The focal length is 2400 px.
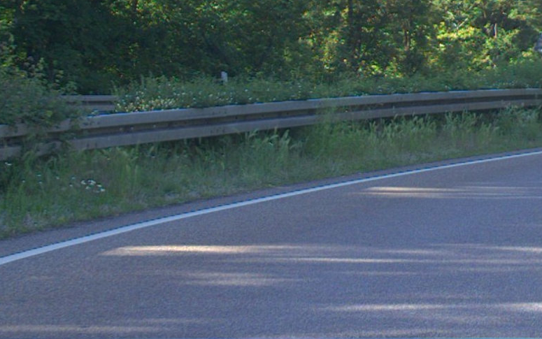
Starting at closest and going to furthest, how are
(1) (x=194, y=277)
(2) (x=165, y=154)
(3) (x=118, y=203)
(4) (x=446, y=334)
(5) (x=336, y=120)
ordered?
(4) (x=446, y=334) < (1) (x=194, y=277) < (3) (x=118, y=203) < (2) (x=165, y=154) < (5) (x=336, y=120)

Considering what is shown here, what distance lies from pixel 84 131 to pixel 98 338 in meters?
8.98

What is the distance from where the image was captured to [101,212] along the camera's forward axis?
1911cm

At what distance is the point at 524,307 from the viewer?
1397 centimetres

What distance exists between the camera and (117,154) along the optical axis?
67.9ft

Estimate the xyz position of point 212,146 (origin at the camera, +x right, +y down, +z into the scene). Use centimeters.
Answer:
(-60, -24, 2488)

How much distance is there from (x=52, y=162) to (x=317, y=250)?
11.0ft

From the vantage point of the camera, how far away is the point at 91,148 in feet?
67.7

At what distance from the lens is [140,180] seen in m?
20.7

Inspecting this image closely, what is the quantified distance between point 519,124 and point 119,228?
69.9 ft

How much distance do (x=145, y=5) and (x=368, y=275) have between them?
38.9 meters

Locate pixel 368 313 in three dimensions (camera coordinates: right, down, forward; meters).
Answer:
(0.54, 0.80, 13.39)

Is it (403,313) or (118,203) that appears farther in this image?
(118,203)

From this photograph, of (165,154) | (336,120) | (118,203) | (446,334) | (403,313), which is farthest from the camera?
(336,120)

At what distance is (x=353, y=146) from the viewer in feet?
92.8

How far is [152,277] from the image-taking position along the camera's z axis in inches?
587

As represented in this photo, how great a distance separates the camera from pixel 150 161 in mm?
20916

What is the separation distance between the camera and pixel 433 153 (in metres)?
31.4

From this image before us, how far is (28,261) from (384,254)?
282 cm

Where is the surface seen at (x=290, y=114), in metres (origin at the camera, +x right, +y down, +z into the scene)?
(0.23, -0.62, 27.37)

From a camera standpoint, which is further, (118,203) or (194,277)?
(118,203)

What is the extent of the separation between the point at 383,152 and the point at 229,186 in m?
6.59

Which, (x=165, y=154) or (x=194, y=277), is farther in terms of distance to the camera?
(x=165, y=154)
